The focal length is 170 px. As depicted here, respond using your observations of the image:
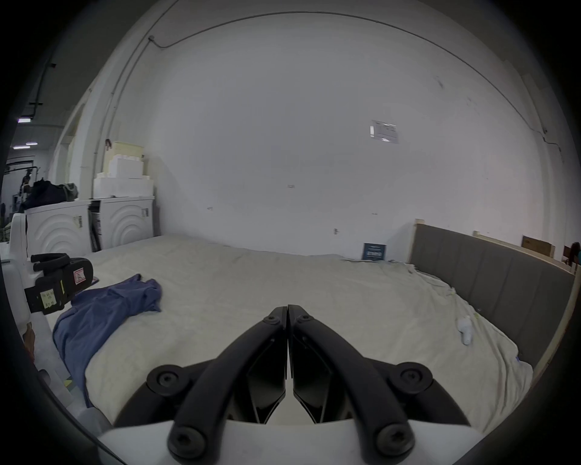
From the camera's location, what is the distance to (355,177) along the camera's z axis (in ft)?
3.636

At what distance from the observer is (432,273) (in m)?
0.734

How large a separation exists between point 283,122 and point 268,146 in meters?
0.223

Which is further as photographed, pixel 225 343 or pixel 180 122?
pixel 180 122

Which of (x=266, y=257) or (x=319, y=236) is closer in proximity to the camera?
(x=266, y=257)

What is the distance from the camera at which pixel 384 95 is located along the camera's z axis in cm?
95.0

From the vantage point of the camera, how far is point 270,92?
105.8cm

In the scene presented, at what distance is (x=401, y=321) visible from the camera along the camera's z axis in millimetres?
441

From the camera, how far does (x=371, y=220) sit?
1.141 metres

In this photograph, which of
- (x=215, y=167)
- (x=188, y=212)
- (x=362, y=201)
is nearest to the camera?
(x=362, y=201)

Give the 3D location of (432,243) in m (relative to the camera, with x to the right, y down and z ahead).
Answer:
(0.831, 0.063, 0.784)

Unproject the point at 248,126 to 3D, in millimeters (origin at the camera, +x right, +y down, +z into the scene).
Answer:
(-322, -809, 1131)

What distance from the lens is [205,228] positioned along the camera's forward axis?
1.305 m

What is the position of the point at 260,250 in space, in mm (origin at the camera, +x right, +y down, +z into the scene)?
(-225, 128, 1268)

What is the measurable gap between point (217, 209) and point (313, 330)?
1.348 meters

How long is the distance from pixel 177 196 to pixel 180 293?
3.732 feet

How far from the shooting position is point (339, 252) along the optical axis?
1.202 m

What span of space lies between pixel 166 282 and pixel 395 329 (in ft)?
2.765

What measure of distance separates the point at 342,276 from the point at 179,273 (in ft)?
2.539

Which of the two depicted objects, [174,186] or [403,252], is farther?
[174,186]

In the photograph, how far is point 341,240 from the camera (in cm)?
118.8

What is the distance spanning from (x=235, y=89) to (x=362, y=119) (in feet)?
3.492

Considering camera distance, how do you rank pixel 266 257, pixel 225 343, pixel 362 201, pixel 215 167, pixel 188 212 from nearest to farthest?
pixel 225 343 → pixel 266 257 → pixel 362 201 → pixel 215 167 → pixel 188 212
